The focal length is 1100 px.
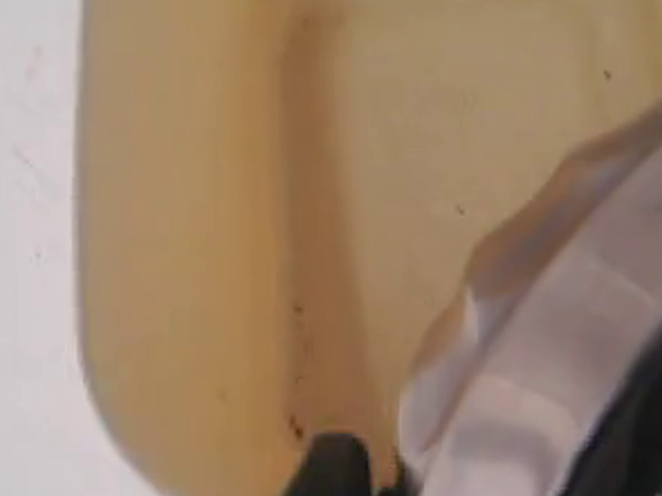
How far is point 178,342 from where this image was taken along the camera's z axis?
312 mm

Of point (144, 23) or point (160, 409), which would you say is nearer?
point (160, 409)

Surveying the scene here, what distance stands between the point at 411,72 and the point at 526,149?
55 millimetres

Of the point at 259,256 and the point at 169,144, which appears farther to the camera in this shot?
the point at 259,256

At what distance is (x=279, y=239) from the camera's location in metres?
0.407

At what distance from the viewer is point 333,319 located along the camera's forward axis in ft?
1.310

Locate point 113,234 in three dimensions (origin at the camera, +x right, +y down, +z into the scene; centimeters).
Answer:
(-5.4, -0.3, 27.8)

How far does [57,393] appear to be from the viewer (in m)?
0.418

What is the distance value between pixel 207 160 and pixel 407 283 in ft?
0.283

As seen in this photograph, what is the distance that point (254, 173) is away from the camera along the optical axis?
16.04 inches

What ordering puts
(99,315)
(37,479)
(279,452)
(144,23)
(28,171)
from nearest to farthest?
(99,315), (144,23), (279,452), (37,479), (28,171)

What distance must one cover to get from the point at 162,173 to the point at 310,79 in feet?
0.421

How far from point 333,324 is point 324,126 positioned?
0.078 m

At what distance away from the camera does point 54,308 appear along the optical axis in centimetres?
42.9

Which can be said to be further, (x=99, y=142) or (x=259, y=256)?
(x=259, y=256)

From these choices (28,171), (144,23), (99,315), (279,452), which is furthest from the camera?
(28,171)

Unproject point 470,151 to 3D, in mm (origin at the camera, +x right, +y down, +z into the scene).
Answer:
(52, -36, 410)

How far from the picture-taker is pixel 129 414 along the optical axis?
0.262 metres

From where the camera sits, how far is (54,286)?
43.2 centimetres

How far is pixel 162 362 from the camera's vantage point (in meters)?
0.296

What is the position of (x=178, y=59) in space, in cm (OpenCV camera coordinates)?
(-4.7, -5.8, 34.1)

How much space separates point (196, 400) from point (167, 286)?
3.4cm

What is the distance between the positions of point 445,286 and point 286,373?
0.212ft
